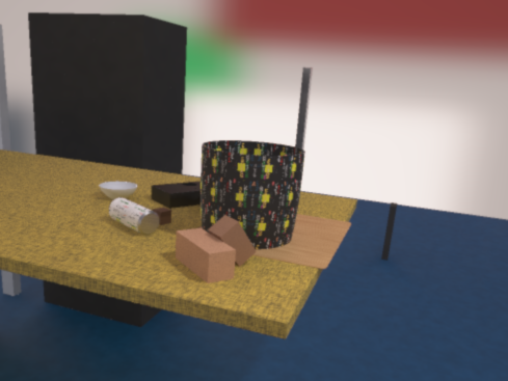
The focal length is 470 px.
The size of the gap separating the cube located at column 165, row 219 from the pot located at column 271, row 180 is 0.079 m.
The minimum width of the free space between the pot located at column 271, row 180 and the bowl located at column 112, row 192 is 0.266 m.
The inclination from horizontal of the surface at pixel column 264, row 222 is 86 degrees.
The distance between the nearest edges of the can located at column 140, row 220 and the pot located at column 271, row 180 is 0.089 m.
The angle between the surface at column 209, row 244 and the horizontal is 0 degrees.
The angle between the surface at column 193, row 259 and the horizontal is 90 degrees.
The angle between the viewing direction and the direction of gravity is 77 degrees.
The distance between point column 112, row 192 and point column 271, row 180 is 0.499 m.
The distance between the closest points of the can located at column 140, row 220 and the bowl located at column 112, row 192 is 0.139 m.
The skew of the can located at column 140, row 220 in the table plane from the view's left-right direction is 46 degrees.
